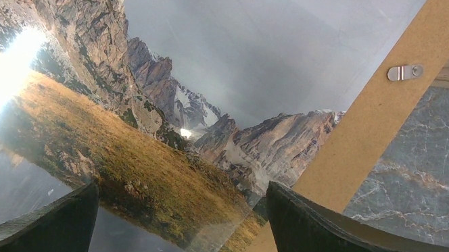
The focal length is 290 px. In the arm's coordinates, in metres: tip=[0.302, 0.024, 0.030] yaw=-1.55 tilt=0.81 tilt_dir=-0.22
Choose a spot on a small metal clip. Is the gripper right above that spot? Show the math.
Small metal clip: at (405, 72)
Where the gripper would land: (176, 184)
Offset right in the picture ≈ 0.129 m
Offset up in the picture ≈ 0.061 m
Picture right, in the arm's axes = (cos(yaw), sin(yaw)) = (cos(-1.55), sin(-1.55)) = (0.021, -1.000)
Picture up, in the arm's axes = (-sin(yaw), cos(yaw)) = (1.000, 0.021)
Move = offset right × picture right + offset up × picture up = 0.129 × (0.021, -1.000) + 0.061 × (1.000, 0.021) = (0.064, -0.128) m
Target = tip + move = (0.302, 0.024) + (0.064, -0.128) = (0.366, -0.104) m
Length of the move = √(0.064² + (-0.128)²) = 0.143 m
Lined up (within 0.02 m)? 0.143 ≥ 0.02, so no
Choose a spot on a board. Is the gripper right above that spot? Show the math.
Board: at (358, 141)
Where the gripper would land: (176, 184)
Offset right in the picture ≈ 0.105 m
Offset up in the picture ≈ 0.023 m
Picture right, in the arm's axes = (cos(yaw), sin(yaw)) = (cos(-1.55), sin(-1.55)) = (0.021, -1.000)
Picture up, in the arm's axes = (-sin(yaw), cos(yaw)) = (1.000, 0.021)
Move = offset right × picture right + offset up × picture up = 0.105 × (0.021, -1.000) + 0.023 × (1.000, 0.021) = (0.025, -0.105) m
Target = tip + move = (0.302, 0.024) + (0.025, -0.105) = (0.327, -0.081) m
Length of the move = √(0.025² + (-0.105)²) = 0.108 m
Lined up (within 0.02 m)? 0.108 ≥ 0.02, so no
